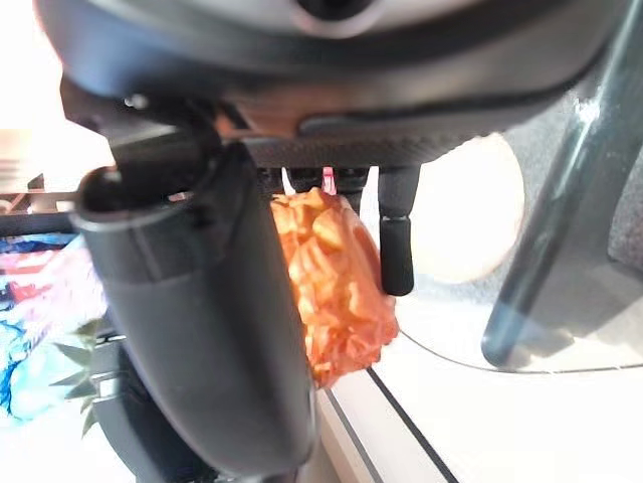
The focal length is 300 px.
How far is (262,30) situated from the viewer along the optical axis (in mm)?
39

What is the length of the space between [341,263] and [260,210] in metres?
0.06

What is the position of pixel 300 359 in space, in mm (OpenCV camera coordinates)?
(-5, 28, 77)

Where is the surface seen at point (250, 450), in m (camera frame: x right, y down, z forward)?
(-0.016, 0.047, 0.071)

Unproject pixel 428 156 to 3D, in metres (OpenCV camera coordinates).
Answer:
(0.027, -0.024, 0.076)

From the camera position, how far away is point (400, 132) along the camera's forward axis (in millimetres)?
59

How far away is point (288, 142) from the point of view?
0.208 feet

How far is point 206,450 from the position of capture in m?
0.07

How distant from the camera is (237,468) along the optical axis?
75mm

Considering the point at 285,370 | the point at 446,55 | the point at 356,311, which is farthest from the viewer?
the point at 356,311

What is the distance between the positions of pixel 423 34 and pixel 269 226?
0.135 feet

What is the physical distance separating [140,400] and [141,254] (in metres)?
0.15

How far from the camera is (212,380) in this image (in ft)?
0.20

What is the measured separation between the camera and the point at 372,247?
0.408ft

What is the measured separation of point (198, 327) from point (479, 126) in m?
0.06

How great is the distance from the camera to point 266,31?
0.128ft

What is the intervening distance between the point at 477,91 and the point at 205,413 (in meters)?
0.08

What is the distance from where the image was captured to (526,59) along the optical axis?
0.04 metres

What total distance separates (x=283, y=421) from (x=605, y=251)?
12.05 inches

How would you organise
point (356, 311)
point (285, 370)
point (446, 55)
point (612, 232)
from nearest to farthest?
1. point (446, 55)
2. point (285, 370)
3. point (356, 311)
4. point (612, 232)

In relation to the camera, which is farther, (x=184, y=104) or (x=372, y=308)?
(x=372, y=308)

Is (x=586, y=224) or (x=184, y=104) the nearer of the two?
(x=184, y=104)

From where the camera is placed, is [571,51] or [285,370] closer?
[571,51]
